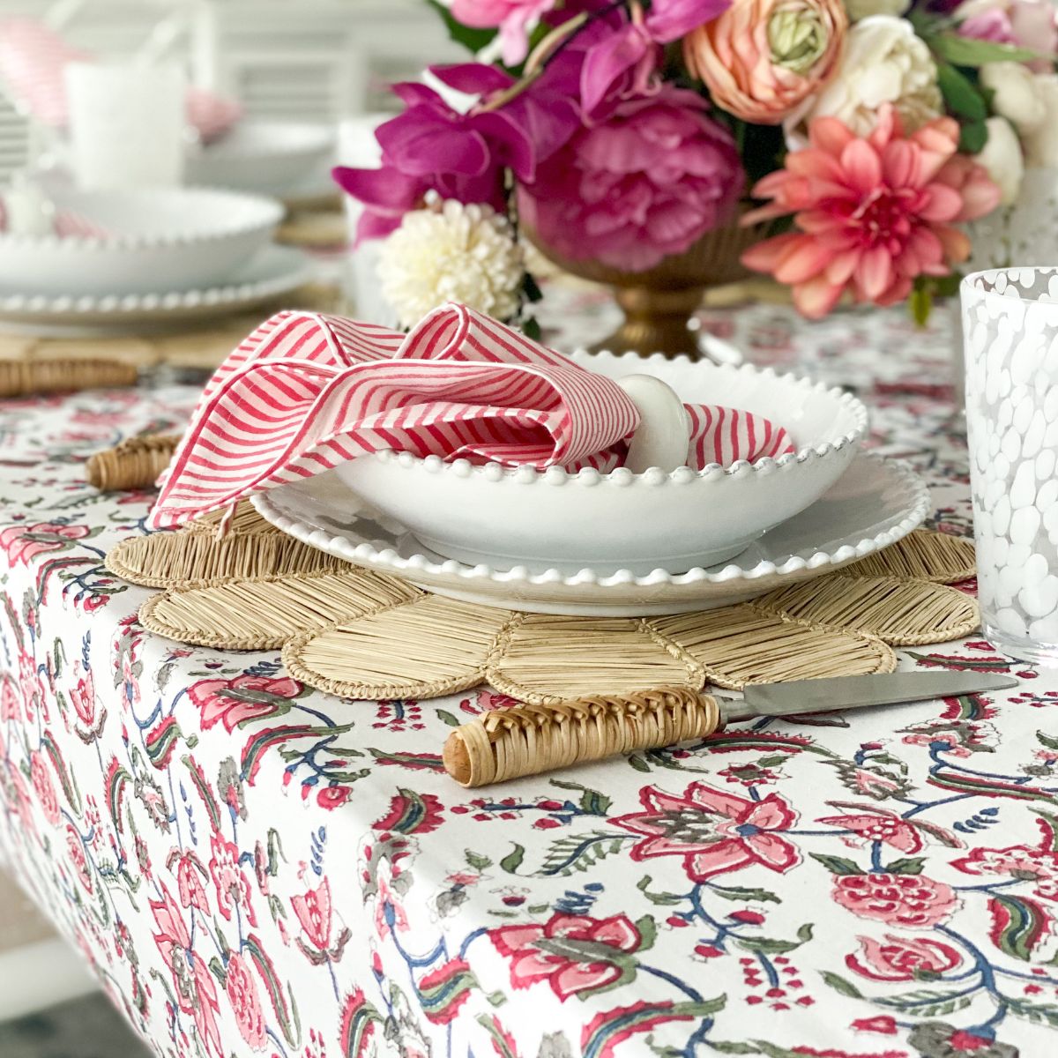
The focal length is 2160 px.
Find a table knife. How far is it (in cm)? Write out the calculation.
Pixel: (672, 718)
Edge pixels: (443, 756), (1015, 681)
Size in pixels = sqrt((1015 - 443)^2 + (756 - 681)^2) = 577 px
True size: about 20.9 cm
Distance = focal length * true size / size in pixels = 2160 * 20.9 / 577 = 78.2 cm
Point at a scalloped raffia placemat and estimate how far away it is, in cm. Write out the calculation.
Pixel: (519, 644)
Edge pixels: (145, 613), (964, 631)
Size in pixels = sqrt((964 - 145)^2 + (631 - 613)^2) = 819 px
True size: about 33.7 cm
Distance = focal length * true size / size in pixels = 2160 * 33.7 / 819 = 88.9 cm
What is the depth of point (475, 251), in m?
1.19
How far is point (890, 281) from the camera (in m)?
1.18
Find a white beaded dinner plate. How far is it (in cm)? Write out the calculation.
Pixel: (586, 592)
Edge pixels: (279, 528), (925, 517)
Size in pixels = sqrt((925 - 279)^2 + (528 - 517)^2) = 646 px
True size: about 26.8 cm
Distance = focal length * true size / size in pixels = 2160 * 26.8 / 646 = 89.6 cm
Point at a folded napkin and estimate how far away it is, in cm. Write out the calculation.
Pixel: (413, 406)
Edge pixels: (191, 421), (784, 432)
Size in pixels = sqrt((784 - 191)^2 + (432 - 421)^2) = 593 px
True size: about 24.9 cm
Distance = focal length * true size / size in pixels = 2160 * 24.9 / 593 = 90.7 cm
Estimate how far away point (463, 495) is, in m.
0.86
